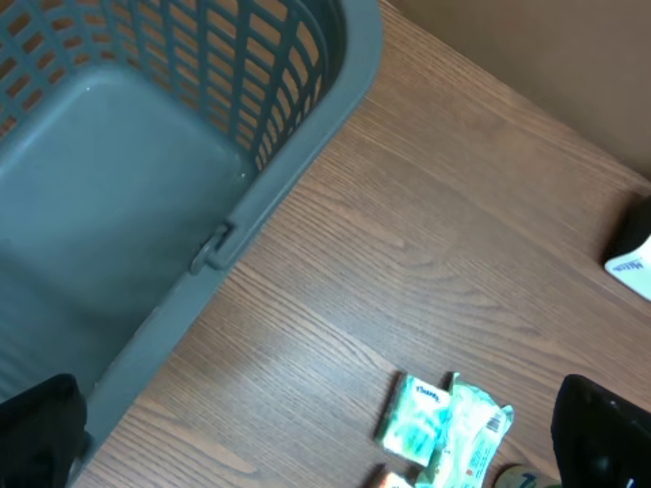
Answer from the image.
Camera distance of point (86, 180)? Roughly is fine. 42 centimeters or so.
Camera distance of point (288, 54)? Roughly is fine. 28 centimeters or so.
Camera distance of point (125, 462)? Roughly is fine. 41 centimeters or so.
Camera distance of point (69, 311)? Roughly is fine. 40 centimeters or so.
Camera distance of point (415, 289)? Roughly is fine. 50 centimeters or so.
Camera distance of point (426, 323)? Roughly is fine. 49 centimeters or so.
